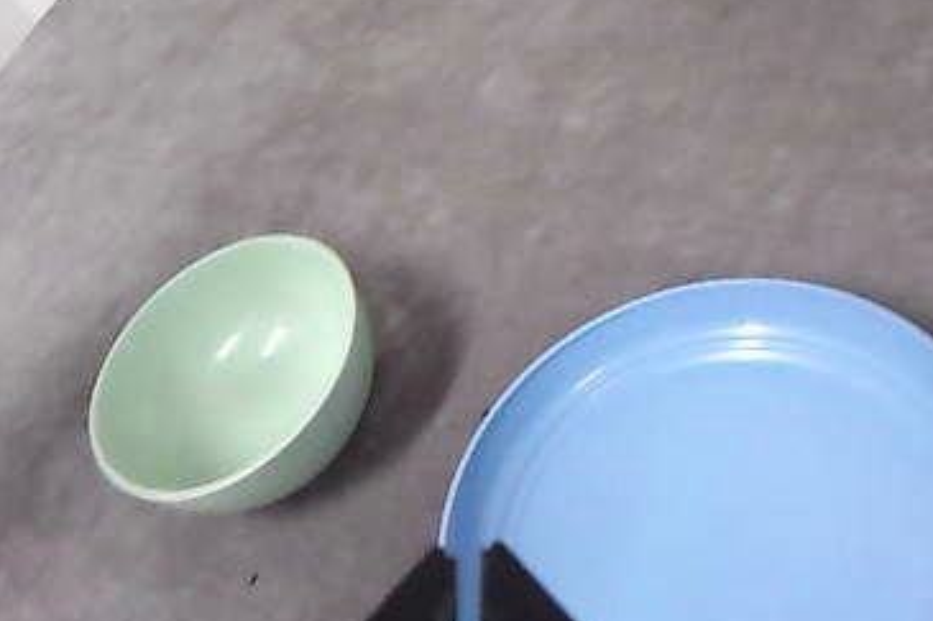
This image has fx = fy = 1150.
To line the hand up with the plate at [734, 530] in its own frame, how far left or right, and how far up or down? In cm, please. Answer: Right 10 centimeters / down 15 centimeters
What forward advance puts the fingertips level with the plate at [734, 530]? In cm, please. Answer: Approx. 25 centimeters
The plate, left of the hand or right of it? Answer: Right
